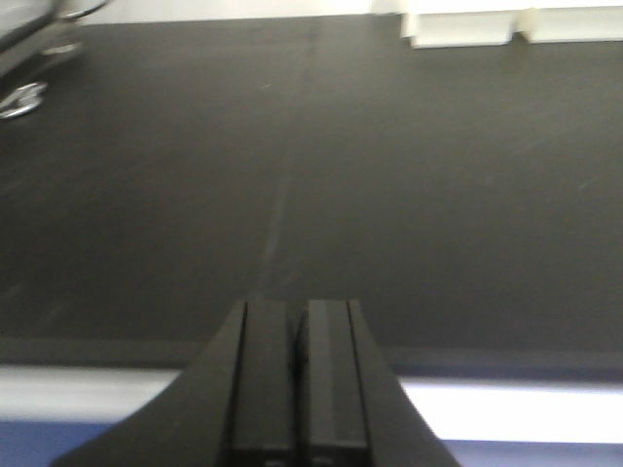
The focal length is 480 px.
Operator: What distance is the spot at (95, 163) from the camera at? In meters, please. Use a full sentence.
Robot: From the viewpoint of this photo, the spot at (95, 163) is 0.467 meters away.
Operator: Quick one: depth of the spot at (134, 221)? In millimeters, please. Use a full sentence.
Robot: The distance from the camera to the spot at (134, 221) is 383 millimeters.
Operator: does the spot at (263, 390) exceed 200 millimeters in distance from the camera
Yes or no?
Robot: No
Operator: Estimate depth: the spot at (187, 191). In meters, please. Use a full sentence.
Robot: The spot at (187, 191) appears at a camera distance of 0.416 meters.
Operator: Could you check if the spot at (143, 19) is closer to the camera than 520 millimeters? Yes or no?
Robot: No
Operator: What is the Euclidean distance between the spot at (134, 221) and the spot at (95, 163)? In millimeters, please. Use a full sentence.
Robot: As the crow flies, the spot at (134, 221) to the spot at (95, 163) is 120 millimeters.
